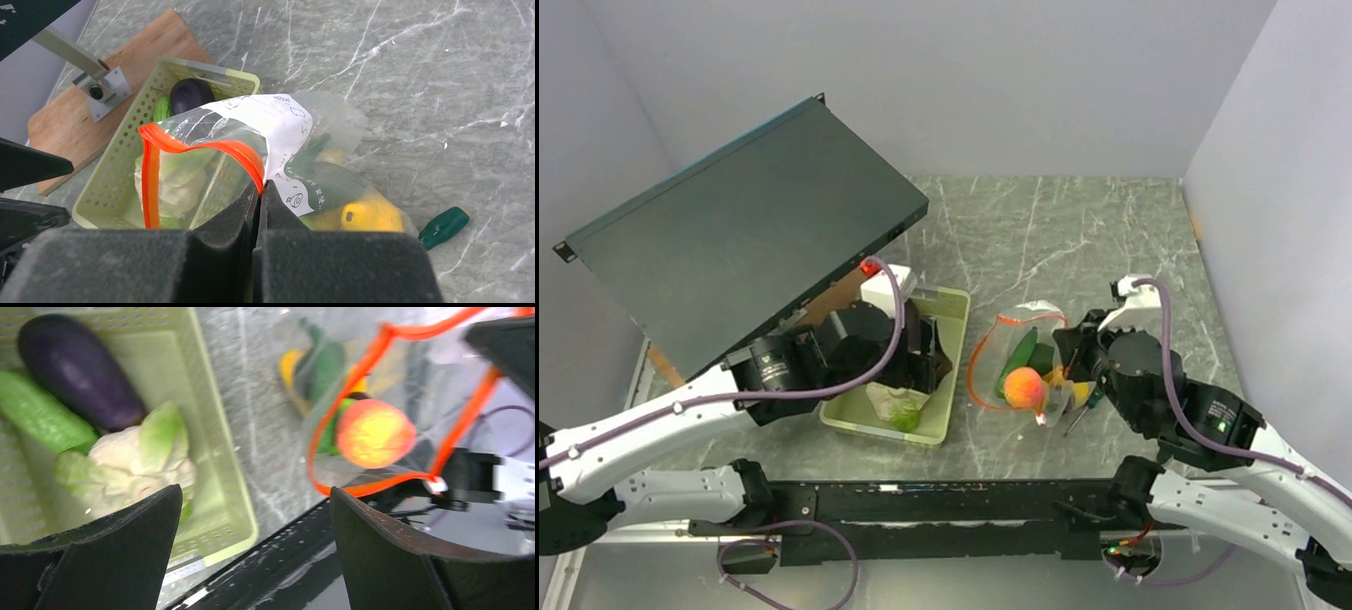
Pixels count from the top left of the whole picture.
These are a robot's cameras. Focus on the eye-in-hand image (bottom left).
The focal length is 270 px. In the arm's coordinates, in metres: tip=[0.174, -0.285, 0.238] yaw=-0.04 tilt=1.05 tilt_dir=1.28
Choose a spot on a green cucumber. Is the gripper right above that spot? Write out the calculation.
Green cucumber: pixel (41, 415)
Spot straight below the gripper: (191, 490)
Offset right in the picture: about -0.151 m
Offset up in the picture: about 0.070 m
Picture right, in the arm's axes = (cos(yaw), sin(yaw)) = (cos(-0.04), sin(-0.04)) = (0.999, -0.040)
Picture up, in the arm's axes = (-sin(yaw), cos(yaw)) = (0.040, 0.999)
Move = offset right * picture right + offset up * picture up = -0.151 * (0.999, -0.040) + 0.070 * (0.040, 0.999) = (-0.148, 0.076) m
Goal = tip + move = (0.174, -0.285) + (-0.148, 0.076) = (0.026, -0.209) m
Length of the move = sqrt((-0.148)^2 + 0.076^2) = 0.166 m
Lined up (within 0.02 m)? 0.166 >= 0.02, so no
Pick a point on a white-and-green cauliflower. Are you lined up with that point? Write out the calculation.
White-and-green cauliflower: pixel (142, 462)
Spot straight below the gripper: (191, 490)
Offset right in the picture: about -0.060 m
Offset up in the picture: about 0.027 m
Picture right, in the arm's axes = (cos(yaw), sin(yaw)) = (cos(-0.04), sin(-0.04)) = (0.999, -0.040)
Picture up, in the arm's axes = (-sin(yaw), cos(yaw)) = (0.040, 0.999)
Move = offset right * picture right + offset up * picture up = -0.060 * (0.999, -0.040) + 0.027 * (0.040, 0.999) = (-0.059, 0.029) m
Goal = tip + move = (0.174, -0.285) + (-0.059, 0.029) = (0.115, -0.256) m
Length of the move = sqrt((-0.059)^2 + 0.029^2) = 0.066 m
Lined up (within 0.02 m)? 0.066 >= 0.02, so no
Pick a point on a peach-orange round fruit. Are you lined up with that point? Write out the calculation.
Peach-orange round fruit: pixel (375, 432)
Spot straight below the gripper: (191, 490)
Offset right in the picture: about 0.120 m
Offset up in the picture: about 0.052 m
Picture right, in the arm's axes = (cos(yaw), sin(yaw)) = (cos(-0.04), sin(-0.04)) = (0.999, -0.040)
Picture up, in the arm's axes = (-sin(yaw), cos(yaw)) = (0.040, 0.999)
Move = offset right * picture right + offset up * picture up = 0.120 * (0.999, -0.040) + 0.052 * (0.040, 0.999) = (0.122, 0.047) m
Goal = tip + move = (0.174, -0.285) + (0.122, 0.047) = (0.296, -0.238) m
Length of the move = sqrt(0.122^2 + 0.047^2) = 0.131 m
Lined up (within 0.02 m)? 0.131 >= 0.02, so no
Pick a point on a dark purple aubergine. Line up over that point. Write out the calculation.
Dark purple aubergine: pixel (79, 370)
Spot straight below the gripper: (191, 490)
Offset right in the picture: about -0.121 m
Offset up in the picture: about 0.112 m
Picture right, in the arm's axes = (cos(yaw), sin(yaw)) = (cos(-0.04), sin(-0.04)) = (0.999, -0.040)
Picture up, in the arm's axes = (-sin(yaw), cos(yaw)) = (0.040, 0.999)
Move = offset right * picture right + offset up * picture up = -0.121 * (0.999, -0.040) + 0.112 * (0.040, 0.999) = (-0.116, 0.117) m
Goal = tip + move = (0.174, -0.285) + (-0.116, 0.117) = (0.058, -0.168) m
Length of the move = sqrt((-0.116)^2 + 0.117^2) = 0.165 m
Lined up before moving (within 0.02 m)? 0.165 >= 0.02, so no
